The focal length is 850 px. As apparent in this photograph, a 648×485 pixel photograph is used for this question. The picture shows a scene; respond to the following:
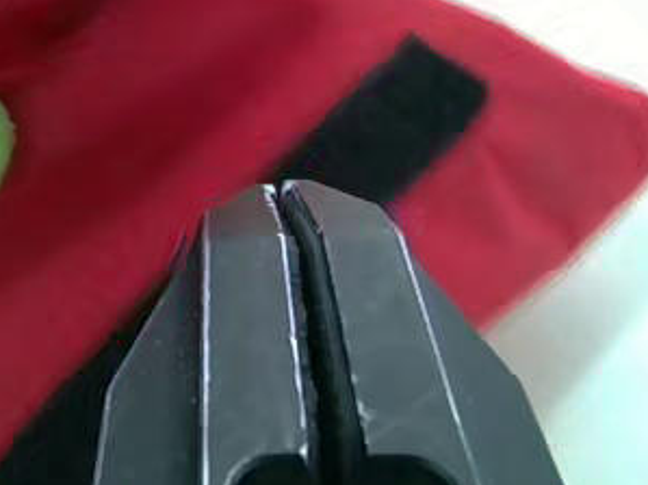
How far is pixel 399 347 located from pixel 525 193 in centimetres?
12.2

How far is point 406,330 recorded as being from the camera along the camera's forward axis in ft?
0.223

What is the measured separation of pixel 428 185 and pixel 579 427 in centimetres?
6.5

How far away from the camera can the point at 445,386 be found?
0.065 m

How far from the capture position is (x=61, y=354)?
16.8 cm

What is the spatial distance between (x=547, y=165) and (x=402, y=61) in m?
0.038

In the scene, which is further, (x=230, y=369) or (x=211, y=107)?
(x=211, y=107)

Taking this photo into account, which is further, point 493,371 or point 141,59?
point 141,59

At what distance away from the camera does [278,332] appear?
0.066 metres

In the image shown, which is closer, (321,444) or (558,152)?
(321,444)

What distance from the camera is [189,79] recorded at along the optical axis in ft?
0.655

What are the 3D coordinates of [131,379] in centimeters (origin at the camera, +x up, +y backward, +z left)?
(-1.1, -6.5, 1.5)

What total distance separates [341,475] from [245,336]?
1.2 centimetres

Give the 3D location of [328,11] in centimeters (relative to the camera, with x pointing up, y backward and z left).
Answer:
(5.5, -19.9, -0.1)

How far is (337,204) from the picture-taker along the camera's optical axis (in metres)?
0.081

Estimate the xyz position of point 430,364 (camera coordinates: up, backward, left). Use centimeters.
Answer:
(-0.9, -6.6, -0.8)

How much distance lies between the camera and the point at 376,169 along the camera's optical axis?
17.8cm

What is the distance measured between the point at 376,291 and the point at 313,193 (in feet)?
0.053

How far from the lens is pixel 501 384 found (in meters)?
0.067

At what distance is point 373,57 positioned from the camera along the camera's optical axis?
0.627 feet

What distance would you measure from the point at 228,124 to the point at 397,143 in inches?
1.52
